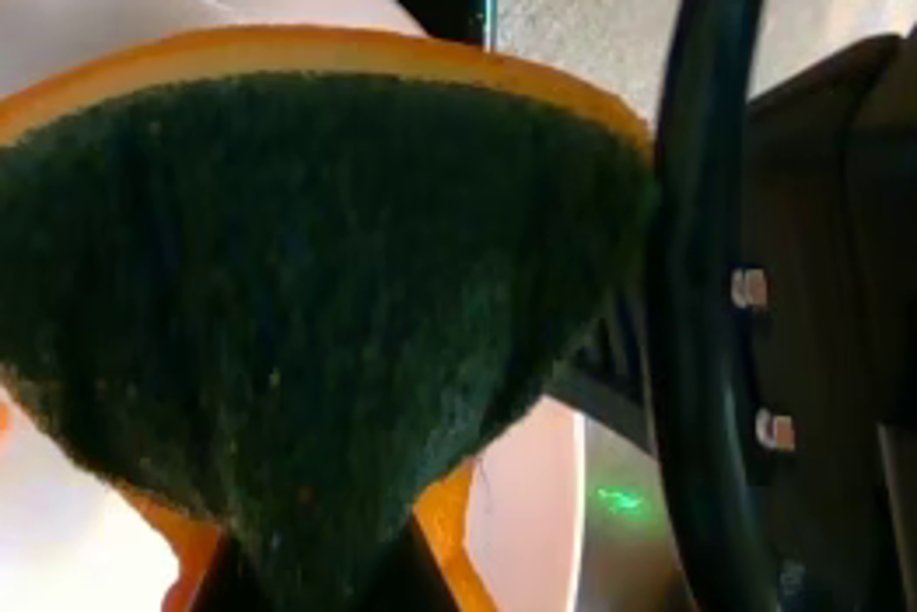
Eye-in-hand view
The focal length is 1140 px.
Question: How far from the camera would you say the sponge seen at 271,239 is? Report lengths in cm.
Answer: 7.5 cm

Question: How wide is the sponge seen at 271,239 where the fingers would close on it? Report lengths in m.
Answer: 0.039 m

